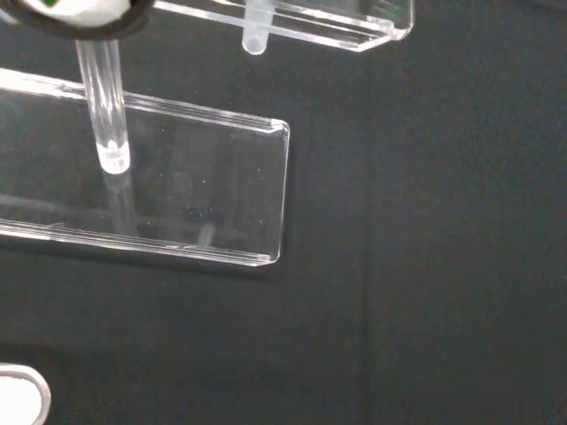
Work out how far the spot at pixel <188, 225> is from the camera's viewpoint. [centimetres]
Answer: Around 31 cm
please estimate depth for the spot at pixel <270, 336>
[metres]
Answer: Around 0.30 m
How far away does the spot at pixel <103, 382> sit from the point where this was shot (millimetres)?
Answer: Around 271 mm
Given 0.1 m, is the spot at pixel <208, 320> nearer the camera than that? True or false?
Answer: False
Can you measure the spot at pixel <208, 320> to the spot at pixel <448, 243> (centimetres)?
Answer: Around 16 cm
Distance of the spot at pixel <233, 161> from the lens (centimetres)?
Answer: Around 33 cm
